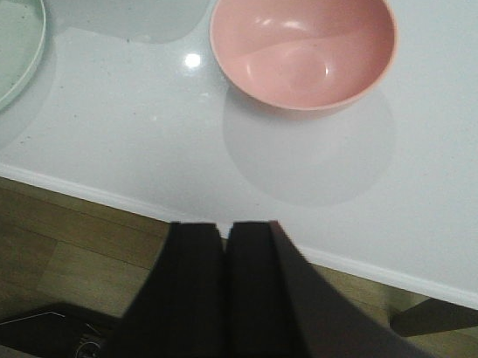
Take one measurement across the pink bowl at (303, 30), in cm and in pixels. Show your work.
Real size ≈ 13.2 cm
Edges: (210, 34), (396, 34)
Size in the image = 396 − 210 = 186 px
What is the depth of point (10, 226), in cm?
114.2
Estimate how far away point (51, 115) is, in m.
0.36
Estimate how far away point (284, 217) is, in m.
0.32
